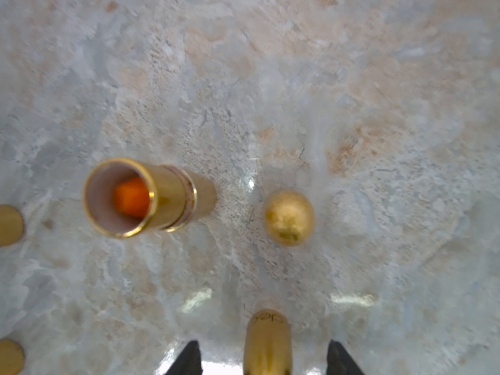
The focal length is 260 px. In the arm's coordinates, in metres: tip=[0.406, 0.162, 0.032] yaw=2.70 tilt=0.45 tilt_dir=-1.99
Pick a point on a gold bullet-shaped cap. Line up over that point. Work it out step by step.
Gold bullet-shaped cap: pixel (266, 359)
Where the gripper would land: (269, 354)
Gap right in the picture ≈ -0.001 m
Gap up in the picture ≈ 0.004 m
Picture right, in the arm's axes = (cos(yaw), sin(yaw)) = (cos(2.70), sin(2.70)) = (-0.904, 0.427)
Picture up, in the arm's axes = (-sin(yaw), cos(yaw)) = (-0.427, -0.904)
Move = gap right × picture right + gap up × picture up = -0.001 × (-0.904, 0.427) + 0.004 × (-0.427, -0.904) = (-0.001, -0.004) m
Goal = tip + move = (0.406, 0.162) + (-0.001, -0.004) = (0.405, 0.158) m
Distance to move = √((-0.001)² + (-0.004)²) = 0.004 m
Lined up to begin with (within 0.02 m)? 0.004 < 0.02, so yes
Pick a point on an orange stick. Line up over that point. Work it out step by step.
Orange stick: pixel (139, 197)
Where the gripper would land: (269, 354)
Gap right in the picture ≈ -0.029 m
Gap up in the picture ≈ 0.053 m
Picture right, in the arm's axes = (cos(yaw), sin(yaw)) = (cos(2.70), sin(2.70)) = (-0.904, 0.427)
Picture up, in the arm's axes = (-sin(yaw), cos(yaw)) = (-0.427, -0.904)
Move = gap right × picture right + gap up × picture up = -0.029 × (-0.904, 0.427) + 0.053 × (-0.427, -0.904) = (0.004, -0.060) m
Goal = tip + move = (0.406, 0.162) + (0.004, -0.060) = (0.410, 0.102) m
Distance to move = √(0.004² + (-0.060)²) = 0.060 m
Lined up to begin with (within 0.02 m)? 0.060 ≥ 0.02, so no
